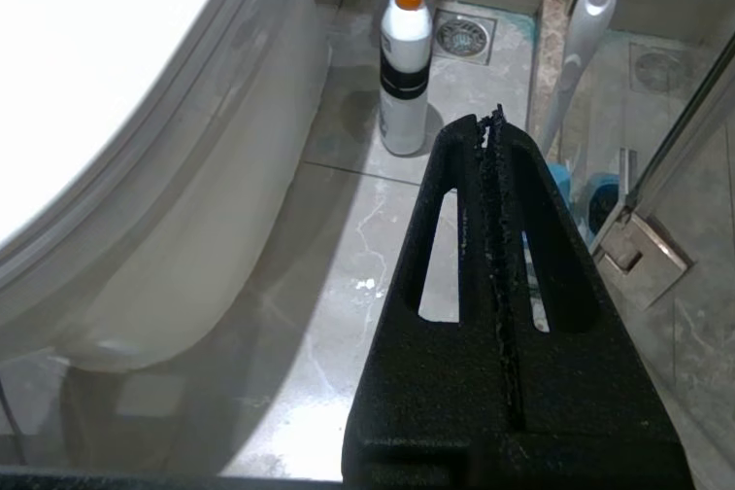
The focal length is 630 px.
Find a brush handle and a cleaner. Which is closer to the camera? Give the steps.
Brush handle: pixel (580, 52), depth ≈ 46.2 cm
Cleaner: pixel (406, 70), depth ≈ 70.9 cm
Compare the depths: 46.2 < 70.9
Answer: brush handle
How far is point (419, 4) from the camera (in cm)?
67.4
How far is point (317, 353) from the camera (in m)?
0.71
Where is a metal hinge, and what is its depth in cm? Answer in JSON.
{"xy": [637, 256], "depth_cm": 47.6}
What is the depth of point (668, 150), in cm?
40.0
